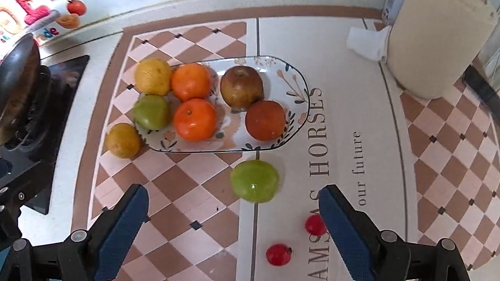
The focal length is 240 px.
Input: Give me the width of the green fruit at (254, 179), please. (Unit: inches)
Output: Approximately 2.4 inches.
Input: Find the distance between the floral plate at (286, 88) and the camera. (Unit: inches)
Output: Approximately 14.2 inches.
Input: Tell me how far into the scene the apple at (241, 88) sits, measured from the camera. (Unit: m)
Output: Approximately 0.319 meters.
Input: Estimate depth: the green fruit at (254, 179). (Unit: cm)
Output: Approximately 28.0 centimeters.
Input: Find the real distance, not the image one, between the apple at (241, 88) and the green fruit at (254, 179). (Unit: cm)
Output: Approximately 12.3 centimeters.
